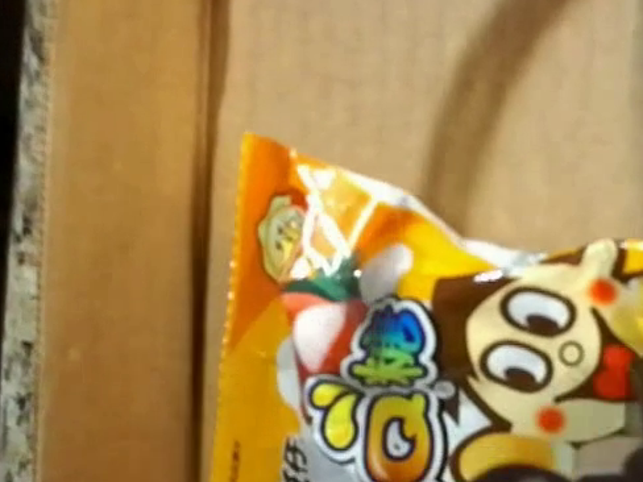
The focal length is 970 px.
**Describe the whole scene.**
A shiny orange and yellow packet with a big-eyed, red-cheeked cartoon character and colourful lettering lies on a brown cardboard surface, partly cut off by the edges of the photo. A fold or edge in the cardboard runs down the left side, with a strip of speckled surface beyond it. The image is somewhat blurry, and a curved shadow falls across the cardboard above the packet.

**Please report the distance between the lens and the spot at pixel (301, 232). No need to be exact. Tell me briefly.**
That's 8 in.

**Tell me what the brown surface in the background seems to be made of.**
It seems to be made of cardboard.

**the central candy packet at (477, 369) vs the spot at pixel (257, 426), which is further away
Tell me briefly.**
That would be the spot at pixel (257, 426).

